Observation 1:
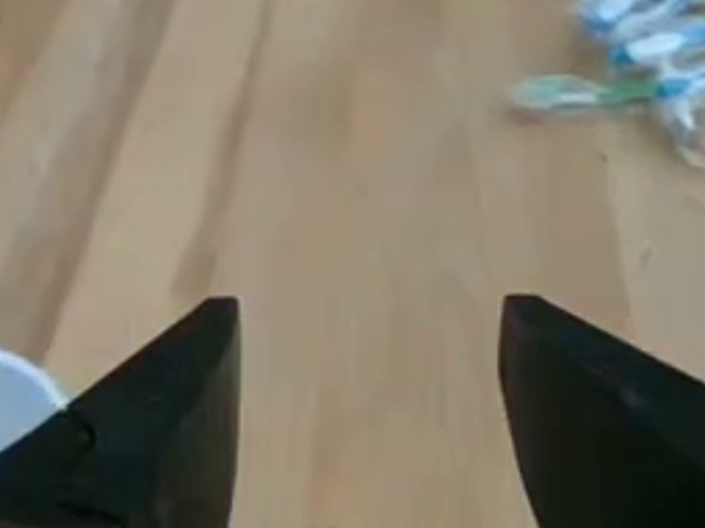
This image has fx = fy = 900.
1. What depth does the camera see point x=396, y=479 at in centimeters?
roughly 32 centimeters
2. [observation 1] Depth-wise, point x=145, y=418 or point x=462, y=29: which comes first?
point x=145, y=418
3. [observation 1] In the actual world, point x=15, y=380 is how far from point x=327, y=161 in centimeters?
roughly 22 centimeters
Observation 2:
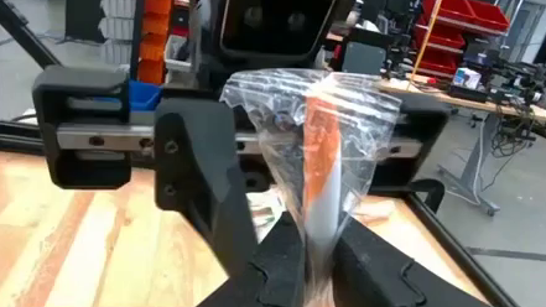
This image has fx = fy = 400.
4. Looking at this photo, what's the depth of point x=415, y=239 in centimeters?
roughly 64 centimeters
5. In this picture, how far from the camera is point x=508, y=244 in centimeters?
roughly 248 centimeters
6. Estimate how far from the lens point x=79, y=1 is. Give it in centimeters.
roughly 380 centimeters
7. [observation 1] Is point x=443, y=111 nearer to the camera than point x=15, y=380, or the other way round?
point x=15, y=380
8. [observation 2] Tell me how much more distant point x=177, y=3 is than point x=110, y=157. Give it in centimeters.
roughly 210 centimeters
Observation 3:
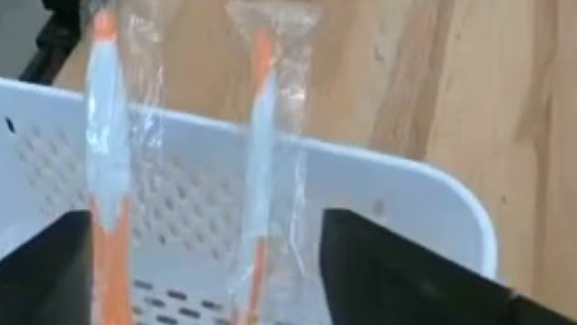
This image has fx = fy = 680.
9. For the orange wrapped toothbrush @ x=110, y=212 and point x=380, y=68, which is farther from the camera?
point x=380, y=68
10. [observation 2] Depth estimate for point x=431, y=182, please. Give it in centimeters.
roughly 77 centimeters
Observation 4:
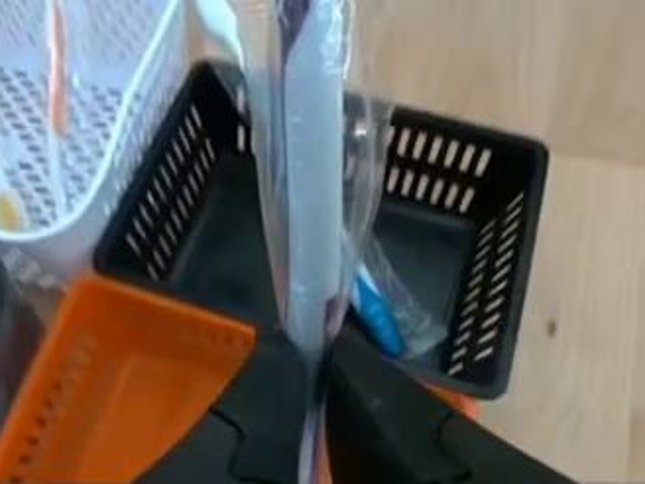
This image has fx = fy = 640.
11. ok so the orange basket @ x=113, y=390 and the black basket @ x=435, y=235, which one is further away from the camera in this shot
the black basket
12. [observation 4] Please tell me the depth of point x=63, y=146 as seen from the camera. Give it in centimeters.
roughly 32 centimeters
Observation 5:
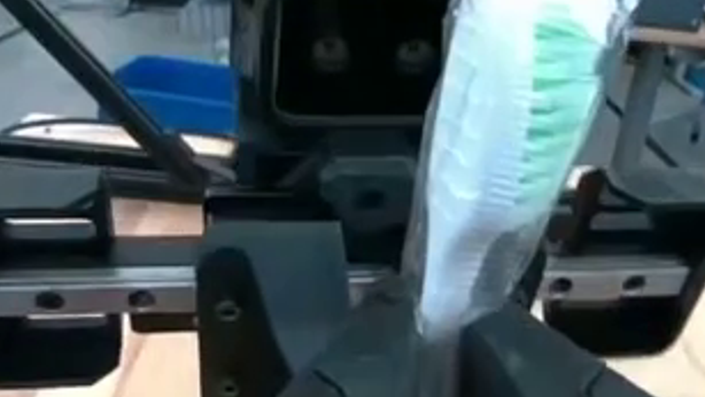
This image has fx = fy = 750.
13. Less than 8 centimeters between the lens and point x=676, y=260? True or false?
false
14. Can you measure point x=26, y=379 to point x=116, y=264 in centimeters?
roughly 4 centimeters
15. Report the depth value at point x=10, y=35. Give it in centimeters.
roughly 376 centimeters
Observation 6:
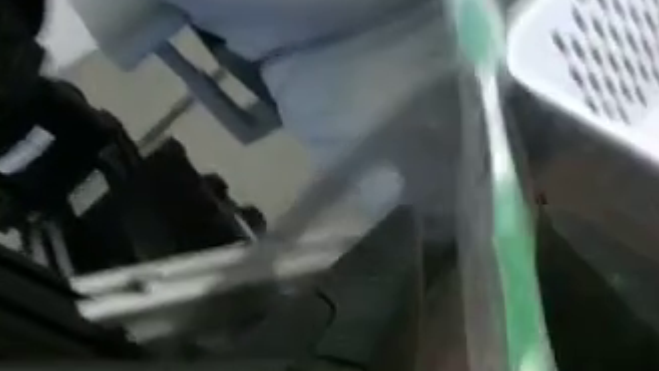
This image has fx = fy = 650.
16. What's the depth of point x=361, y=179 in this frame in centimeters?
roughly 23 centimeters
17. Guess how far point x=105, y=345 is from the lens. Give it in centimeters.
roughly 20 centimeters
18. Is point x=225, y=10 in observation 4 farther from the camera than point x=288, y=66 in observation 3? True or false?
true
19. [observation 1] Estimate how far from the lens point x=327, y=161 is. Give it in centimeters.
roughly 39 centimeters
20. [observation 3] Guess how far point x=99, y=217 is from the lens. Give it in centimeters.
roughly 20 centimeters
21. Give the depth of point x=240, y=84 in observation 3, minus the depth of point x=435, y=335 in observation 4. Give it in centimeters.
5 centimeters
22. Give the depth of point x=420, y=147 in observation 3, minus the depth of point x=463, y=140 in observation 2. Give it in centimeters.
-387 centimeters
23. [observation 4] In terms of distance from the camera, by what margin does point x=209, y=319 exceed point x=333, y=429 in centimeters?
roughly 13 centimeters
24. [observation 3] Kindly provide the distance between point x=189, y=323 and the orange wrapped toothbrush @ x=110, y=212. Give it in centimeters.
roughly 7 centimeters
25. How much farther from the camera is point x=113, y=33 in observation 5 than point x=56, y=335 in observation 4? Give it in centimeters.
351 centimeters
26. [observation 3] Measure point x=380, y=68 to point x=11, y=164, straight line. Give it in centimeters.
roughly 18 centimeters
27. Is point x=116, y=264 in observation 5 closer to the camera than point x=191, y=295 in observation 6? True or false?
true
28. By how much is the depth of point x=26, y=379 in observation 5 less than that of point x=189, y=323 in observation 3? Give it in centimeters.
8 centimeters
